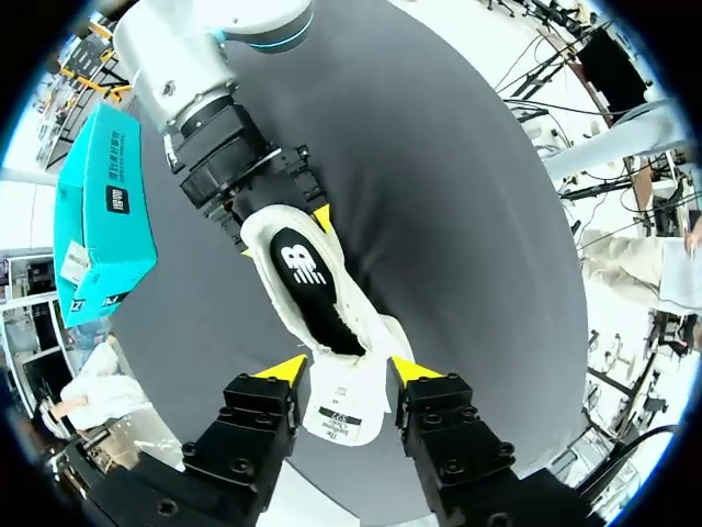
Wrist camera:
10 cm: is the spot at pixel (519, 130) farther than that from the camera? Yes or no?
yes
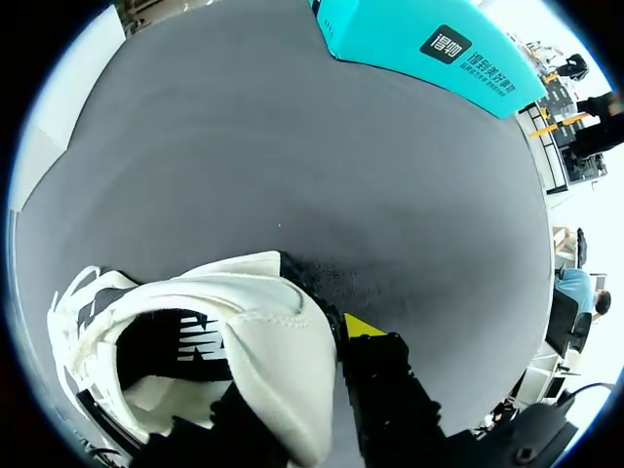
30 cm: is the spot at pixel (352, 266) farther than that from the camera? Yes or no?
no
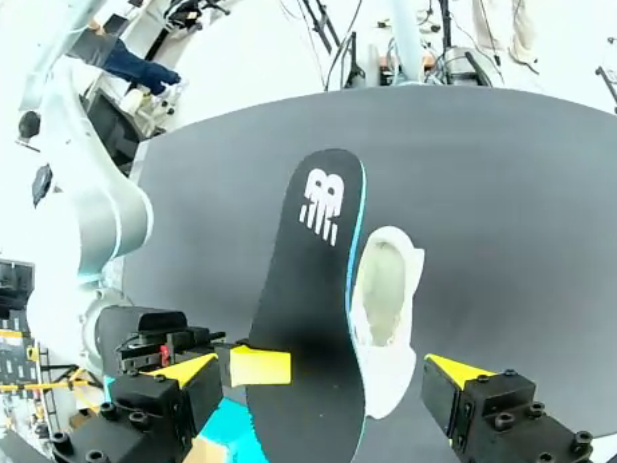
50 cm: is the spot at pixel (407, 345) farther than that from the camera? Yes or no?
no
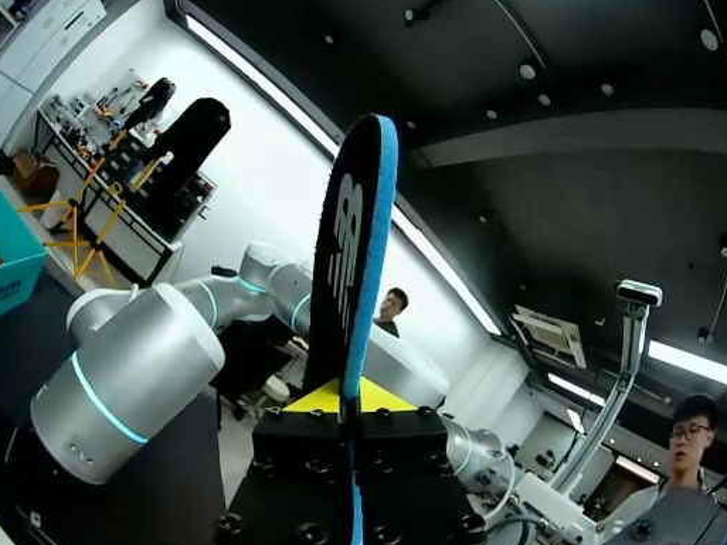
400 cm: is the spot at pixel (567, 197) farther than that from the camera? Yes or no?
no
